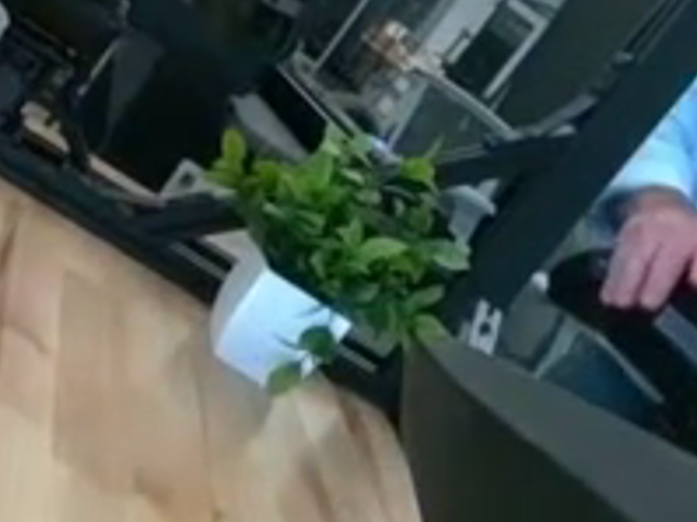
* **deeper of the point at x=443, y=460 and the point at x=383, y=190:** the point at x=383, y=190
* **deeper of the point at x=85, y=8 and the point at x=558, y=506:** the point at x=85, y=8
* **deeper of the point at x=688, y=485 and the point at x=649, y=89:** the point at x=649, y=89
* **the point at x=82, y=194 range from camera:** 34.4 inches
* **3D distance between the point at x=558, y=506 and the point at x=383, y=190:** 31.2 inches
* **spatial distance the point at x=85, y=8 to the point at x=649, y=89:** 17.5 inches
